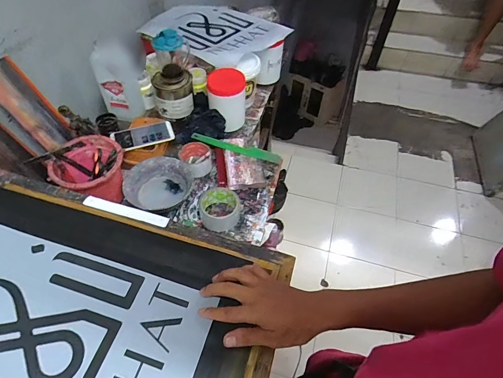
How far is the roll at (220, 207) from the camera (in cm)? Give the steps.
Endpoints: (219, 187), (219, 233)
Real span ≈ 10.4 cm
Span in the image = 233 − 187 = 46 px
Focal length ≈ 320 px
Distance = focal length × real span / span in the image = 320 × 10.4 / 46 = 72.3 cm
